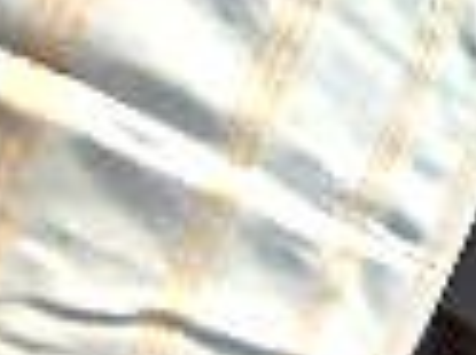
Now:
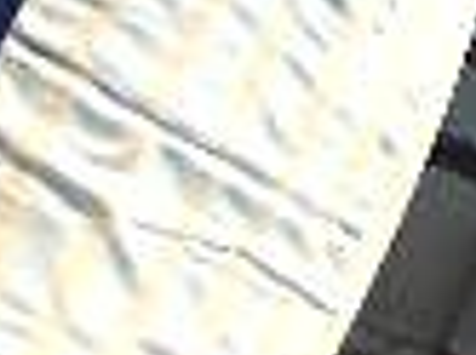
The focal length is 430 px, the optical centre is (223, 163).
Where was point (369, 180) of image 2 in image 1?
[443, 121]
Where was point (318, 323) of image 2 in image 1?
out of view
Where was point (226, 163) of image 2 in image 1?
[83, 87]
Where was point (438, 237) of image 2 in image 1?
hidden
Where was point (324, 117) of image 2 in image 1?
out of view
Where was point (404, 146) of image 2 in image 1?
out of view
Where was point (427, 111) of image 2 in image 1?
out of view
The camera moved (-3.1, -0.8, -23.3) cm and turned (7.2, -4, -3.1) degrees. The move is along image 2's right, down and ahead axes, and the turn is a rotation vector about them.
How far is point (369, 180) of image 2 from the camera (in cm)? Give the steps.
Same point in image 1: (443, 121)
Lens distortion: too large to triangulate
Estimated depth ≈ 40.6 cm
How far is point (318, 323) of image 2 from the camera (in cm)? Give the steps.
Same point in image 1: out of view, so can't triangulate
Estimated depth ≈ 40.7 cm
